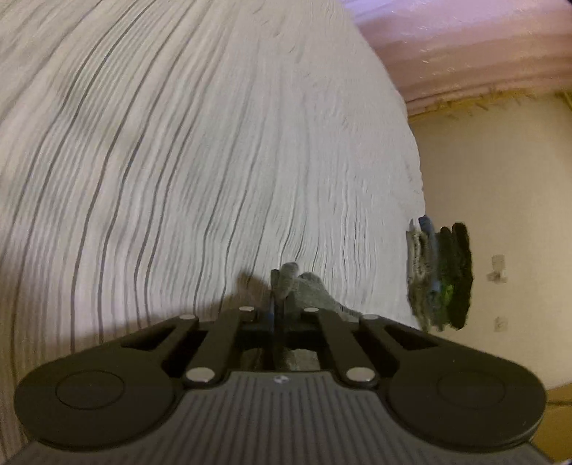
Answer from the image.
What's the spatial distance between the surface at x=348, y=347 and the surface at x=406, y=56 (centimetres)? approx. 140.2 centimetres
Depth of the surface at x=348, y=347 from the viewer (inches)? approx. 2.9 inches
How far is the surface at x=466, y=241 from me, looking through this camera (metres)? approx. 0.603 metres
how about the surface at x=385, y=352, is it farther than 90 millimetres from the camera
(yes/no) no
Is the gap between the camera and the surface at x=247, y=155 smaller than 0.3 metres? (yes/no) yes
